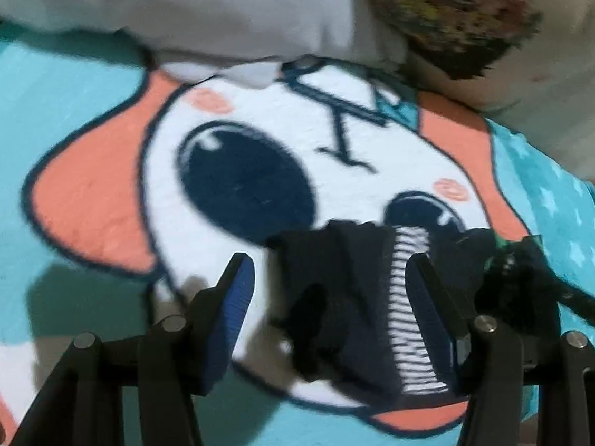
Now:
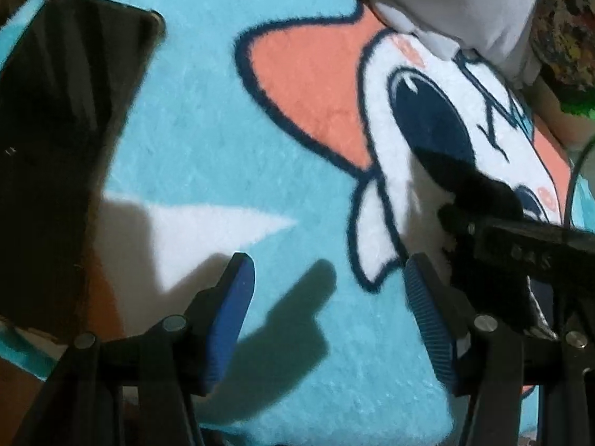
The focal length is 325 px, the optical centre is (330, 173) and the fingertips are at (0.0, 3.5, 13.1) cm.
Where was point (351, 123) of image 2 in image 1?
[129, 226]
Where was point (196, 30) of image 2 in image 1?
out of view
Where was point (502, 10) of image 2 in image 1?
[301, 8]
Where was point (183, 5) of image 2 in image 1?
out of view
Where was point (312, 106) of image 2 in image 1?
[88, 226]
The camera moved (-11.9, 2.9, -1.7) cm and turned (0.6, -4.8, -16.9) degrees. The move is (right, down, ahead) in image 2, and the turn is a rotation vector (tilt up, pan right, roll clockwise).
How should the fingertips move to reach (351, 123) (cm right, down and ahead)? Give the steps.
Same point in image 1: (129, 226)
Lens distortion: too large to triangulate
Depth ~ 19.1 cm
Right of the camera = (x - centre x) * depth / focal length = (351 - 330) * 19.1 / 325 = 1.2 cm
Down from the camera = (y - centre y) * depth / focal length = (123 - 173) * 19.1 / 325 = -2.9 cm
From the fingertips = (right, down, depth) - fingertips = (1.2, -2.9, 19.1) - (0.0, 3.5, 13.1) = (1.2, -6.4, 6.0) cm
Would closing now pinch that exact spot? no
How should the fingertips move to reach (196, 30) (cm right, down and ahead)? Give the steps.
Same point in image 1: out of view, so can't triangulate
Depth ~ 14.9 cm
Right of the camera ~ -7.1 cm
Down from the camera ~ -7.5 cm
From the fingertips = (right, down, depth) - fingertips = (-7.1, -7.5, 14.9) - (0.0, 3.5, 13.1) = (-7.1, -11.0, 1.8) cm
Would closing now pinch that exact spot? no
